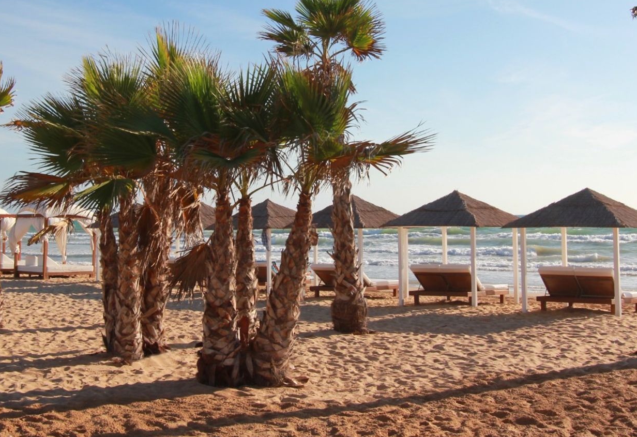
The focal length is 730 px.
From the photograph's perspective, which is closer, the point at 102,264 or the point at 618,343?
the point at 102,264

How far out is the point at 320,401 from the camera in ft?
23.5

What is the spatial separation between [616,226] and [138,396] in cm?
963

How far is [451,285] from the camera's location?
16634 mm

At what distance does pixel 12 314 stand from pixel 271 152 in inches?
349

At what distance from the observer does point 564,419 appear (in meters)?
6.55

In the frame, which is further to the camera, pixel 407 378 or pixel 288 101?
pixel 407 378

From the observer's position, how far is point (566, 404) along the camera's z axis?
23.4 ft

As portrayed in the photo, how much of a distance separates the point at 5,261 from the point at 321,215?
14.6 metres

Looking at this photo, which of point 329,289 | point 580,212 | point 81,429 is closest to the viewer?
point 81,429

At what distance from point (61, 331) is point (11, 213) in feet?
48.0

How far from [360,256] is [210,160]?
9165 millimetres

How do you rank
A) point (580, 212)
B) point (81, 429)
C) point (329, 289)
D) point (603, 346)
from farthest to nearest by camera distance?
point (329, 289), point (580, 212), point (603, 346), point (81, 429)

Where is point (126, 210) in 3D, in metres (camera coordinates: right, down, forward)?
(-2.16, -0.09, 8.21)

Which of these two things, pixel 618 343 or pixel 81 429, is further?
pixel 618 343

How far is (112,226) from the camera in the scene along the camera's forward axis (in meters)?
9.05

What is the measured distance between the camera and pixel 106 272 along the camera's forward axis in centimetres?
881

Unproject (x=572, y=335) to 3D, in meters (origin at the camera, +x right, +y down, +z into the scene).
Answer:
(3.99, 1.84, 11.80)

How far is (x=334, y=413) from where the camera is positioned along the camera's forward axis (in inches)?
264

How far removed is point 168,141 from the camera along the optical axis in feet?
22.9

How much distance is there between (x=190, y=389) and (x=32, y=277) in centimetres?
1823

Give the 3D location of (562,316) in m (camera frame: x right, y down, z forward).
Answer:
(4.66, 1.85, 14.26)

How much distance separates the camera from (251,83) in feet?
22.4
